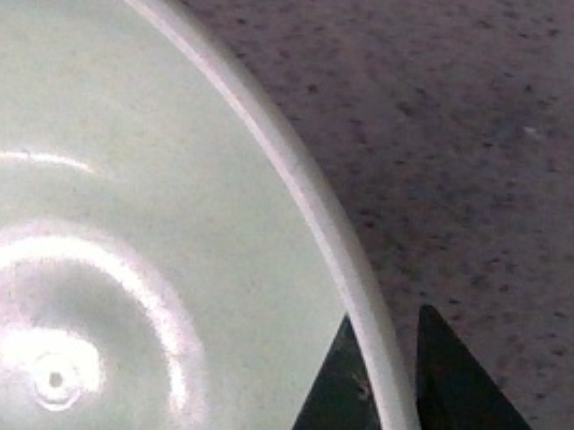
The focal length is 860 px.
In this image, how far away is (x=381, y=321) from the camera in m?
0.081

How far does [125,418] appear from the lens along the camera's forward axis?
0.470ft

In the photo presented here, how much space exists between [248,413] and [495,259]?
0.322ft

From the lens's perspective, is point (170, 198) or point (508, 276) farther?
point (508, 276)

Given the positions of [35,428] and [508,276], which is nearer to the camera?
[35,428]

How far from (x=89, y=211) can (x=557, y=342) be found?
0.396 feet

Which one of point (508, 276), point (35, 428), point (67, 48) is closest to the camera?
point (67, 48)

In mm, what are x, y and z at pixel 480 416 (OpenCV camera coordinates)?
(18, 18, 80)

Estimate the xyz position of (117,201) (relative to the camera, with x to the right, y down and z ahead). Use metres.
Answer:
(-0.027, -0.002, 0.136)

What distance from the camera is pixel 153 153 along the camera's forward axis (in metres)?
0.126

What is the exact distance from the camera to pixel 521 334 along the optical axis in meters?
0.207

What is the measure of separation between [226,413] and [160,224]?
0.031 m

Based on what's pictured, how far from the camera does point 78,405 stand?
145mm

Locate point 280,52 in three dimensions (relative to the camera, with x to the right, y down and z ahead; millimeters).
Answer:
(-2, -45, 234)

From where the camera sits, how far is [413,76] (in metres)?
0.224

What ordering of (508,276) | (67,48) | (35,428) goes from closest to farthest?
(67,48) → (35,428) → (508,276)

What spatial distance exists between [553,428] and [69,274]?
121mm

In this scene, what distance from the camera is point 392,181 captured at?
8.68 inches

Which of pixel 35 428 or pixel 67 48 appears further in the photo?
pixel 35 428

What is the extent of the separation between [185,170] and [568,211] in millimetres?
119

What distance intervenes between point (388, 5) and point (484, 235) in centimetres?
6.7

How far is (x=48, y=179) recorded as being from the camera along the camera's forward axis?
5.45 inches

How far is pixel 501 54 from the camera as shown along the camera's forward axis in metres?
0.219
